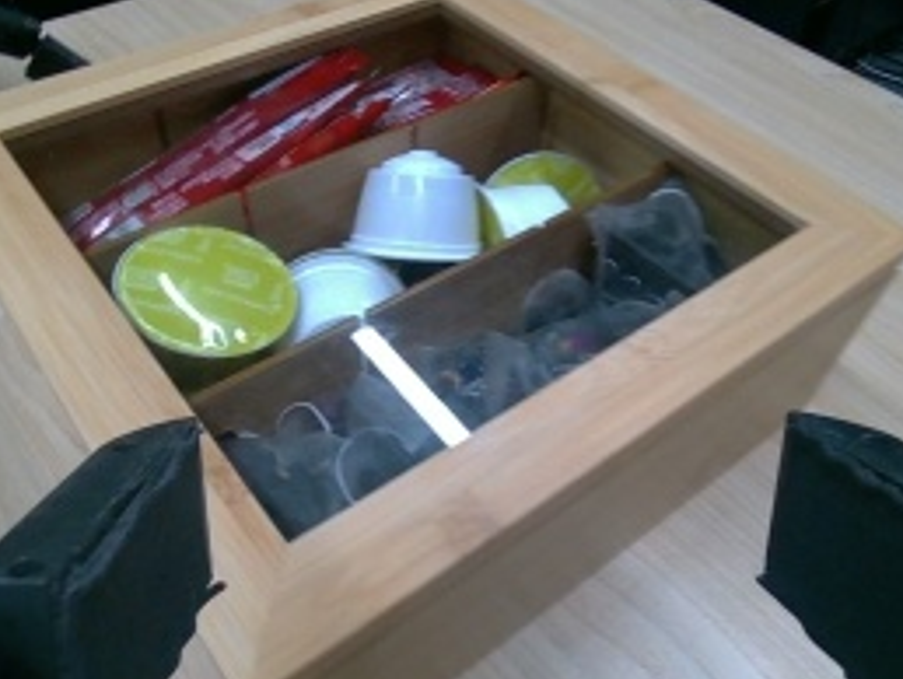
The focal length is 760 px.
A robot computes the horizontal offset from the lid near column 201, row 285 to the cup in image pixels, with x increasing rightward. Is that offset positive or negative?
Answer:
Positive.
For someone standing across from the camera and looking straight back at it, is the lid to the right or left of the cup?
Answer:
Right.
